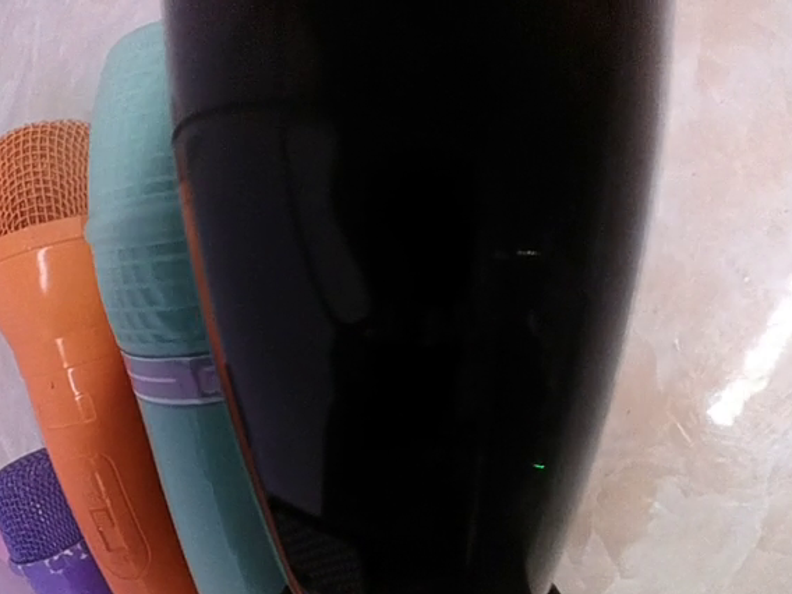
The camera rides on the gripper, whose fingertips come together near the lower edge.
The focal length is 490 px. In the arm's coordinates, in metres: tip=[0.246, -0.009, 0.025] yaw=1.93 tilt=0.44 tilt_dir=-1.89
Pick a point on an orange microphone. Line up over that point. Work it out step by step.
Orange microphone: pixel (34, 264)
Going straight down, the gripper lands at: (445, 531)
Offset right in the image ≈ -0.081 m
Offset up in the image ≈ 0.069 m
Image right, in the arm's axes = (cos(yaw), sin(yaw)) = (cos(1.93), sin(1.93)) = (-0.352, 0.936)
Image up, in the arm's axes = (-sin(yaw), cos(yaw)) = (-0.936, -0.352)
Move = offset right * image right + offset up * image up = -0.081 * (-0.352, 0.936) + 0.069 * (-0.936, -0.352) = (-0.036, -0.100) m
Target = tip + move = (0.246, -0.009) + (-0.036, -0.100) = (0.210, -0.109) m
Distance to move = sqrt((-0.036)^2 + (-0.100)^2) = 0.106 m
Already lined up (within 0.02 m)? 0.106 >= 0.02, so no
